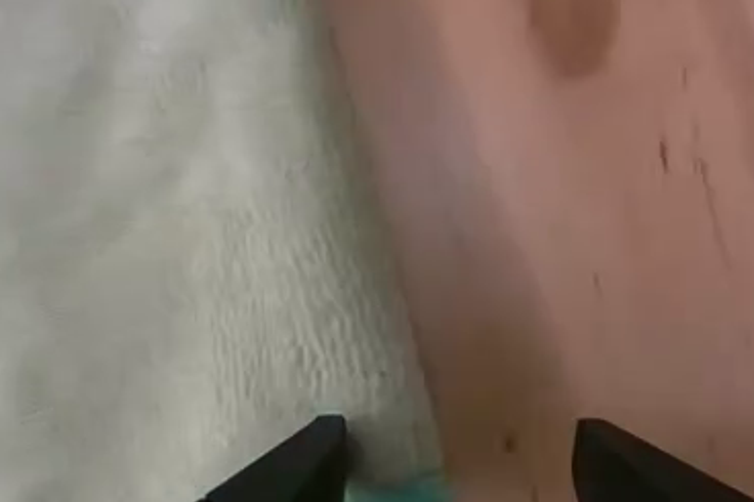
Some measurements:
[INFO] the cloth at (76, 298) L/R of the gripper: Left.
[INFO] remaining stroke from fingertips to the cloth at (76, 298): 1in.
